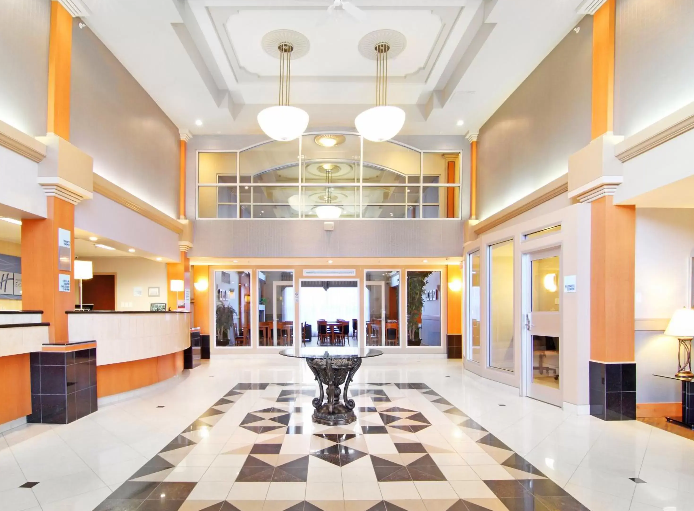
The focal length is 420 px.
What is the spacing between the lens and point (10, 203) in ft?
15.0

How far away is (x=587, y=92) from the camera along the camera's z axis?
5.67 meters

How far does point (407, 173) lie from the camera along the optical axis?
33.5 ft

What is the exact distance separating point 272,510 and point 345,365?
2.29 metres

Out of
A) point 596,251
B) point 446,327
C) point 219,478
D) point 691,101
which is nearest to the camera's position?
point 219,478

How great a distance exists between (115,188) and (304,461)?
5.24 meters

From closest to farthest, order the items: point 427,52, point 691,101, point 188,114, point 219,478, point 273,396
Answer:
1. point 219,478
2. point 691,101
3. point 273,396
4. point 427,52
5. point 188,114

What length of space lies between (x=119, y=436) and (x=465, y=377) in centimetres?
604

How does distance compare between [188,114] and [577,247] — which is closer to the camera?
[577,247]

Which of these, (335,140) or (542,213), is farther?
(335,140)

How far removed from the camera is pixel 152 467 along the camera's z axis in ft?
11.7

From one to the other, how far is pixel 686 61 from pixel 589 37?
67.6 inches

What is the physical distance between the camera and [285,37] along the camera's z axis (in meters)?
6.98

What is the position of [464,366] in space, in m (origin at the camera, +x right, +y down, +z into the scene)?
(2.52, 2.39, 9.15)

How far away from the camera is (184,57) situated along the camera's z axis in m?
6.88

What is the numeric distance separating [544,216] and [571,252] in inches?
30.8

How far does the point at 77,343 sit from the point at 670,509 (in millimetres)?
5922

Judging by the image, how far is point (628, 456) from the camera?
3849mm

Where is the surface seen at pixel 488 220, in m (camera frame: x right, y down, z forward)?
(2.88, -0.70, 8.61)

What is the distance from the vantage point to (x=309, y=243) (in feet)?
32.1

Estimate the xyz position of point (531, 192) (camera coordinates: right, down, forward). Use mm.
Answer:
(3059, -1042, 7038)

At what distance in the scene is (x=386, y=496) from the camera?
3.06 m

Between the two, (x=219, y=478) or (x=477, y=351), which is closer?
(x=219, y=478)
